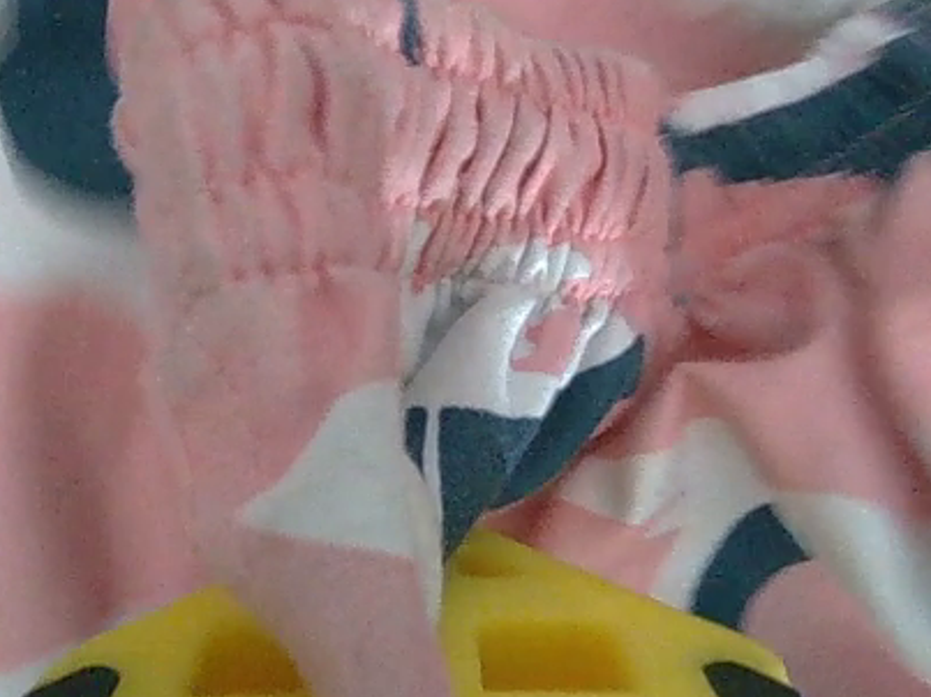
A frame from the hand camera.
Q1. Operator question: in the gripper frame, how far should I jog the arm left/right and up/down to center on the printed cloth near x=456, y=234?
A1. Right 5 mm; up 33 mm

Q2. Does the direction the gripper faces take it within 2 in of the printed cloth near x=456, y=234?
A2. Yep

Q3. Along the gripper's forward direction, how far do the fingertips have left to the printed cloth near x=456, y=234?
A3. Approximately 10 mm

